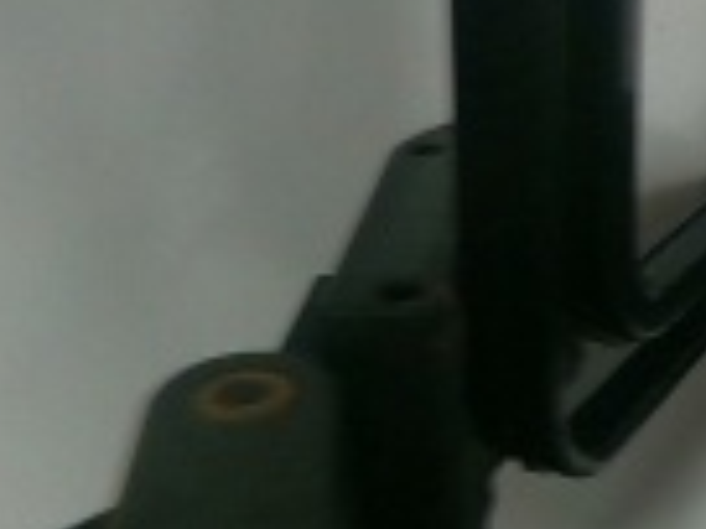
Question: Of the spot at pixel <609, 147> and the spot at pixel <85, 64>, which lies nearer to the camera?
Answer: spot at pixel <609, 147>

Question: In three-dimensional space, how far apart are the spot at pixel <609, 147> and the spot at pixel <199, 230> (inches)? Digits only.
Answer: 2.5

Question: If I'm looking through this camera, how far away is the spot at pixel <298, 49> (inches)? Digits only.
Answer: 4.3

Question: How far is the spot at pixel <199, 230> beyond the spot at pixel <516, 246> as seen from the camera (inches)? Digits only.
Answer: 2.2

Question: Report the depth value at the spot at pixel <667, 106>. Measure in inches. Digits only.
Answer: 4.1

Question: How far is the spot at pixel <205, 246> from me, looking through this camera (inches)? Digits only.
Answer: 4.8

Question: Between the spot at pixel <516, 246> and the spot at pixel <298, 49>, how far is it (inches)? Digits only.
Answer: 2.0

